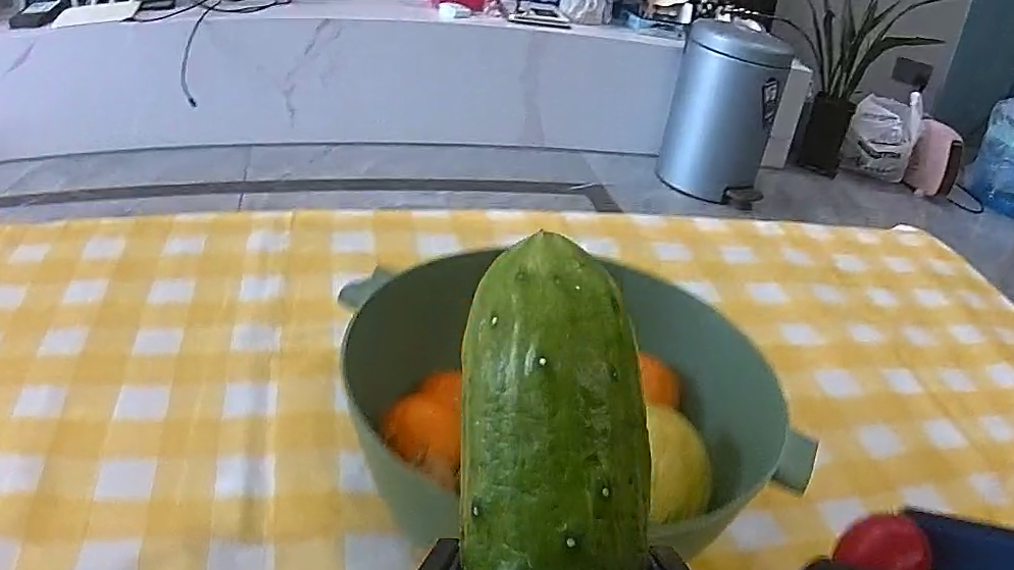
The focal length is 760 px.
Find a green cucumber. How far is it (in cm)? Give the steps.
Position in the image: (555, 474)
Opposite edges: (460, 501), (650, 503)
Size in pixels = sqrt((650 - 460)^2 + (503 - 501)^2) = 190 px
Real size ≈ 3.3 cm
Depth = focal length * real size / size in pixels = 760 * 3.3 / 190 = 13.2 cm
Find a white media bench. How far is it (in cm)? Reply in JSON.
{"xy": [254, 76], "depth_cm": 145.8}
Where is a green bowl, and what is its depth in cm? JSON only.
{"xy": [749, 403], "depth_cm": 35.2}
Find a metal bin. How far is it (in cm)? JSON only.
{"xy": [723, 107], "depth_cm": 159.2}
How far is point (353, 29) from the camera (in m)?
1.47
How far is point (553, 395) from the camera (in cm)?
12.8
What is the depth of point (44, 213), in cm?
122.6
